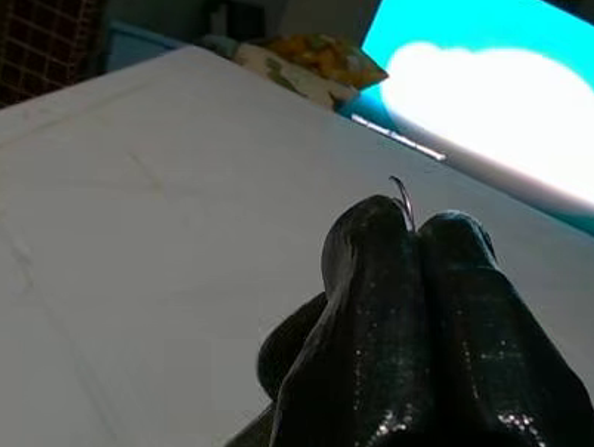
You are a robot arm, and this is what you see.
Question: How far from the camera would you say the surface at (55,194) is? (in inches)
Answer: 13.4 in

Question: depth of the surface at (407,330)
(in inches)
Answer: 2.5 in

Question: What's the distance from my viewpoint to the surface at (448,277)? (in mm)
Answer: 72 mm

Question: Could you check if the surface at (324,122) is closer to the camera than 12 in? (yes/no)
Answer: no

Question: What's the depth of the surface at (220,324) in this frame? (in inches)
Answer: 11.7 in

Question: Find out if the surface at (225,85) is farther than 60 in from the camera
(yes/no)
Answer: no

